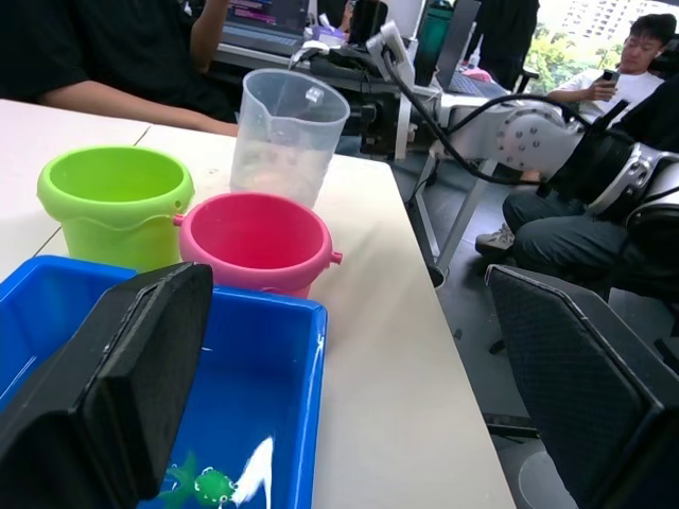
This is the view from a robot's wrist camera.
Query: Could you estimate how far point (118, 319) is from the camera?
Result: 64 millimeters
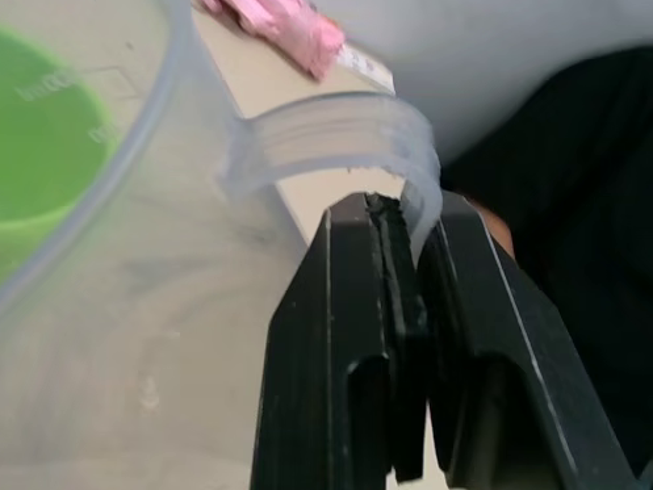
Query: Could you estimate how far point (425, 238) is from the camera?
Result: 71 millimeters
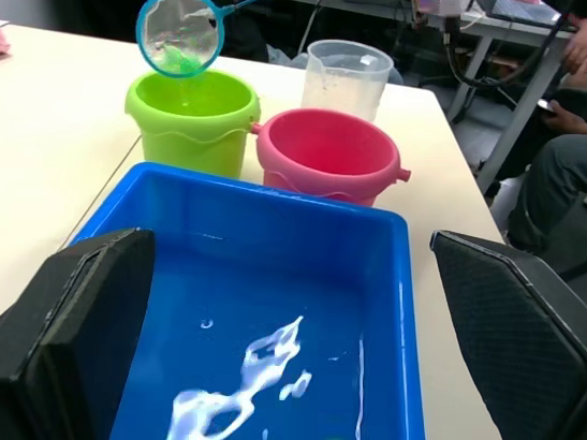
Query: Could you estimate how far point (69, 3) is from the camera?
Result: 925 millimeters
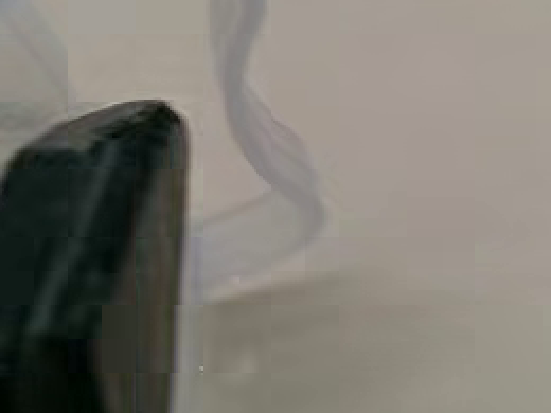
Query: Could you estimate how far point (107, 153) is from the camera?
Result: 73 millimeters
